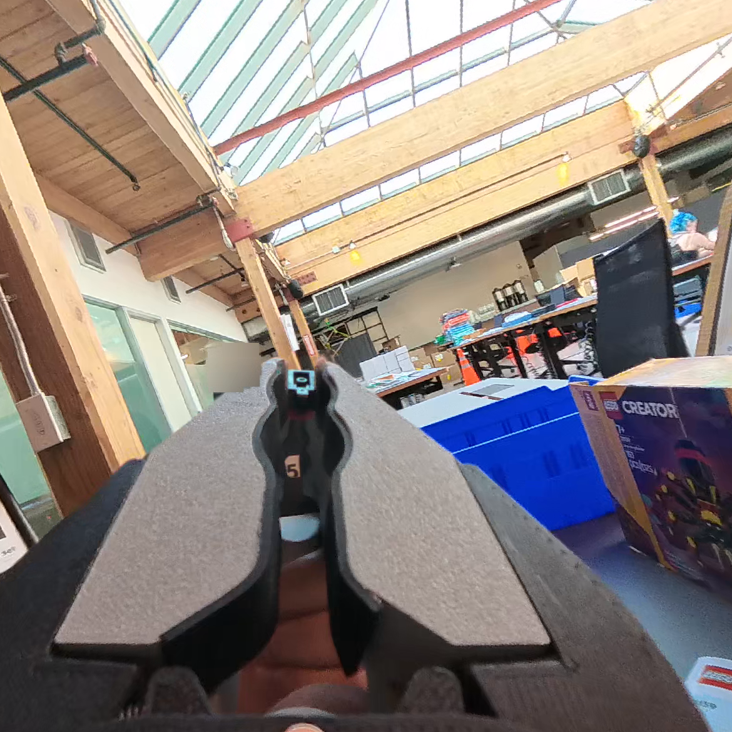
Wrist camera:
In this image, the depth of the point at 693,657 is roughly 28.1cm.
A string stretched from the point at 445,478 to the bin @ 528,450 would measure 41.0cm.
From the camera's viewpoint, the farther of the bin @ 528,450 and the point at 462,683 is the bin @ 528,450.
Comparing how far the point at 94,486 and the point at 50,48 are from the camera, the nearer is the point at 94,486.
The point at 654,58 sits 546.3cm from the camera.
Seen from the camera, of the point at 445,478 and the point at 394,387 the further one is the point at 394,387.
